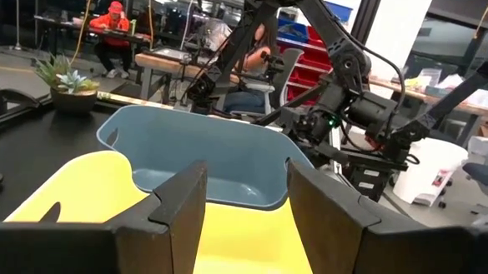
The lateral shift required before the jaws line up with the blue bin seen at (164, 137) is 11.7 cm to the left.
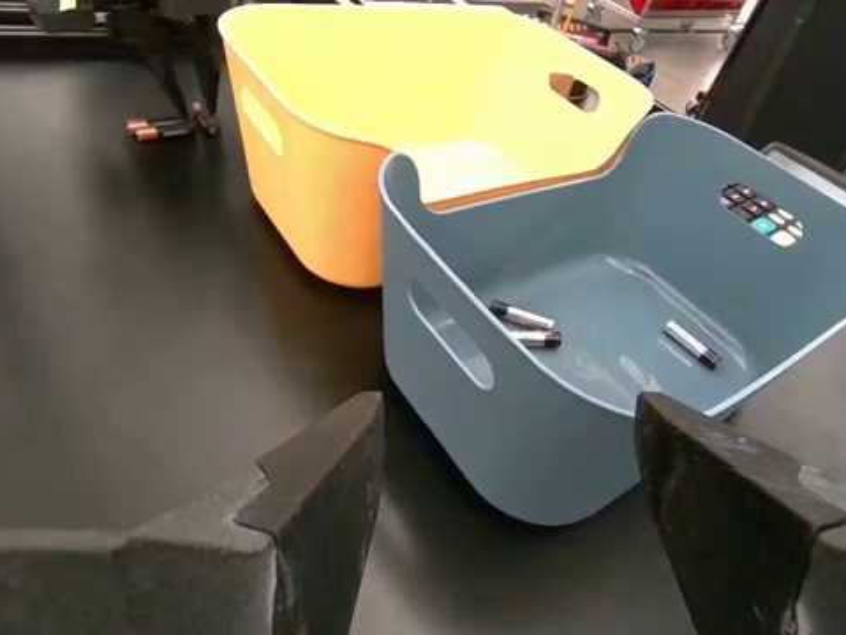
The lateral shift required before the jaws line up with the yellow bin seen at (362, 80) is 8.4 cm to the left.
